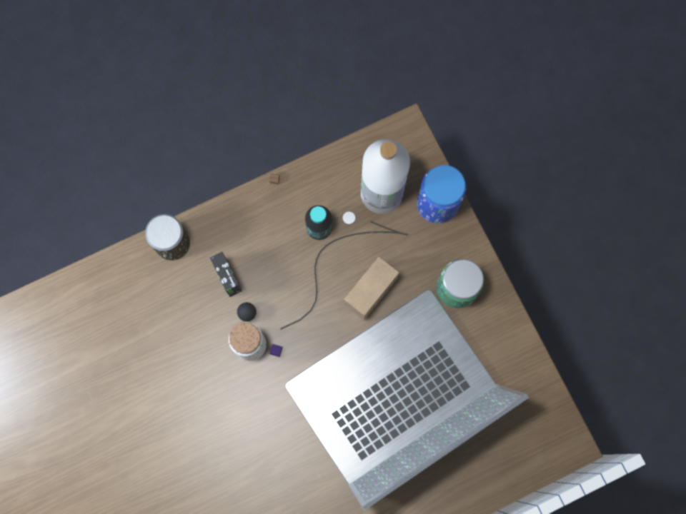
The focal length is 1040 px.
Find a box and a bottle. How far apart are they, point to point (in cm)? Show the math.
Box: at (371, 288), depth ≈ 205.3 cm
Bottle: at (319, 222), depth ≈ 204.3 cm
Gap across the image ≈ 16.7 cm
Depth gap = 205.3 - 204.3 = 1.0 cm
Straight-line distance = √(gap across the image² + depth gap²) = √(16.7² + 1.0²) = 16.7 cm
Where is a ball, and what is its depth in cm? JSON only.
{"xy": [246, 311], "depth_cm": 207.8}
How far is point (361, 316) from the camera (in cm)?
208.3
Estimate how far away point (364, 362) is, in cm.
208.6
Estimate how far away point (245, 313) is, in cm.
207.8
